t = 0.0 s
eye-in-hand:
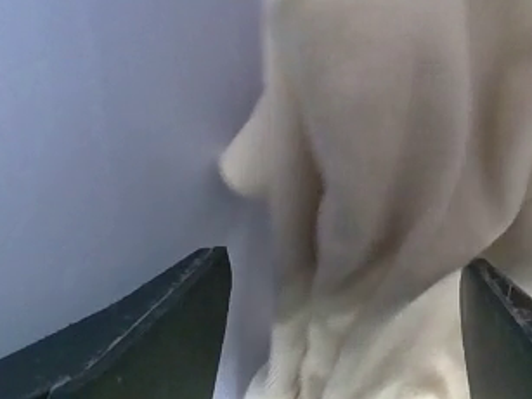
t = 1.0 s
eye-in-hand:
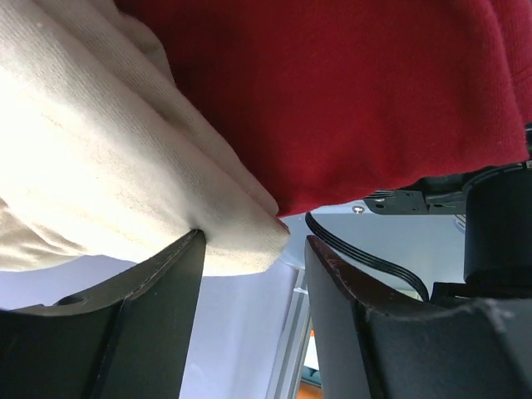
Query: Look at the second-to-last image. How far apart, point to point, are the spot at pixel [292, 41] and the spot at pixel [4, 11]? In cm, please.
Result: 5.1 cm.
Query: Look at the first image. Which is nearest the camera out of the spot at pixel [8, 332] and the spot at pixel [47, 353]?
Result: The spot at pixel [47, 353].
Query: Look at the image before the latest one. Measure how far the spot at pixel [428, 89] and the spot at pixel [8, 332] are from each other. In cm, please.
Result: 9.0 cm.
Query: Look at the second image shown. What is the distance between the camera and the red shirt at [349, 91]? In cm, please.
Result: 10.5 cm.
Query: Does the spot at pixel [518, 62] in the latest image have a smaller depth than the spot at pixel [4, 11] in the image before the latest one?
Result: Yes.
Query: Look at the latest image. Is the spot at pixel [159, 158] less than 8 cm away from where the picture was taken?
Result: No.
